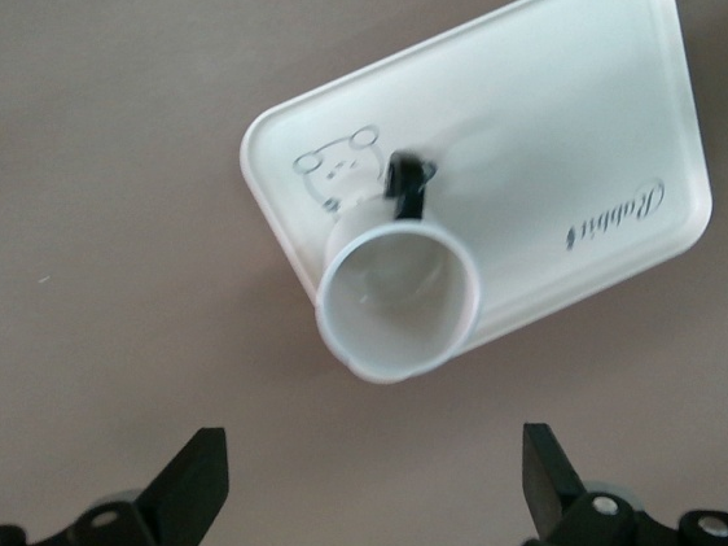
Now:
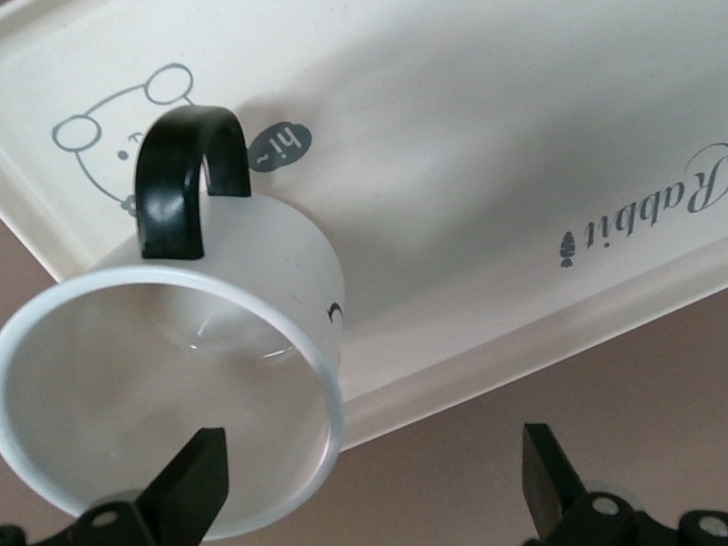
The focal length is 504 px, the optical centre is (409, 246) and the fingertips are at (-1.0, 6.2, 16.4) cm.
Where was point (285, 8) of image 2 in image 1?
[432, 101]
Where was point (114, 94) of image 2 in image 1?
[333, 142]
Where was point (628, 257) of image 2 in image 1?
[604, 244]
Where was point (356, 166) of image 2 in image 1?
[460, 185]
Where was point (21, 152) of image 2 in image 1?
[275, 172]
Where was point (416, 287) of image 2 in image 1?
[485, 258]
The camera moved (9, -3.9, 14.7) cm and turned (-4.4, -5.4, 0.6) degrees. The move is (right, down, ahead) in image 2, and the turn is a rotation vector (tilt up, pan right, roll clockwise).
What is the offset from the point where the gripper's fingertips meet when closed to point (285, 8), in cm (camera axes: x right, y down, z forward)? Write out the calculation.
Match in image 1: (432, 101)
Lens distortion: small
Corrected for the turn = (432, 101) rotated by (4.4, 5.4, -0.6) degrees = (479, 56)
Shift in x = 479 − 285 = 194 px
Pixels from centre = 479 − 409 = 70 px
Depth = (focal length × move right − pixels from centre × move ahead) ÷ shift = (504 × 9 − 70 × 14.7) ÷ 194 = (4536 − 1029) ÷ 194 = 3507 ÷ 194 = 18.1 cm
Right of the camera = (x − centre x) × depth ÷ focal length = (285 − 409) × 18.1 ÷ 504 = -4.5 cm
Down from the camera = (y − centre y) × depth ÷ focal length = (8 − 246) × 18.1 ÷ 504 = -8.5 cm
Offset = (right, down, depth) − fingertips = (-4.5, -8.5, 18.1) − (-1.0, 6.2, 16.4) = (-3.5, -14.7, 1.7) cm
Between the fingers? no
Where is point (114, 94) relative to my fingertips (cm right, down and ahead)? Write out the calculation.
Match in image 1: (333, 142)
Lens distortion: small
Corrected for the turn = (333, 142) rotated by (4.4, 5.4, -0.6) degrees = (379, 103)
Shift in x = 379 − 114 = 265 px
Pixels from centre = 379 − 409 = -30 px
Depth = (focal length × move right − pixels from centre × move ahead) ÷ shift = (504 × 9 − (-30) × 14.7) ÷ 265 = (4536 − (-441)) ÷ 265 = 4977 ÷ 265 = 18.8 cm
Right of the camera ≈ -11.1 cm
Down from the camera ≈ -5.8 cm
Offset = (right, down, depth) − fingertips = (-11.1, -5.8, 18.8) − (-1.0, 6.2, 16.4) = (-10.1, -12.0, 2.4) cm
Between the fingers? no
